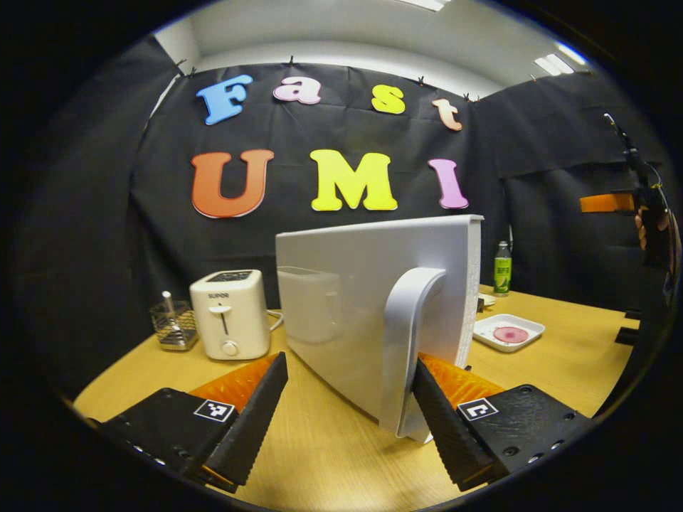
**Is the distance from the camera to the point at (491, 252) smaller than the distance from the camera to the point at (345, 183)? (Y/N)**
N.

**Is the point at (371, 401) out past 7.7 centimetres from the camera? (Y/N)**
Y.

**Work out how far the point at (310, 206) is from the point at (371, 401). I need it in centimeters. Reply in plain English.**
roughly 73.5 centimetres

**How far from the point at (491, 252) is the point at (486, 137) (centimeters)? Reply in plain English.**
Roughly 82.2 centimetres in a straight line.

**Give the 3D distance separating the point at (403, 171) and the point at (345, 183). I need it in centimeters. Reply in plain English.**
Best guess: 28.1 centimetres.

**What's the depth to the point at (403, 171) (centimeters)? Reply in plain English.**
Roughly 90.4 centimetres from the viewpoint.

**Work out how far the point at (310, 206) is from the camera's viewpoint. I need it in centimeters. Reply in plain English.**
Around 80.2 centimetres.

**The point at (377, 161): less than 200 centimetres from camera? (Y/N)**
Y.

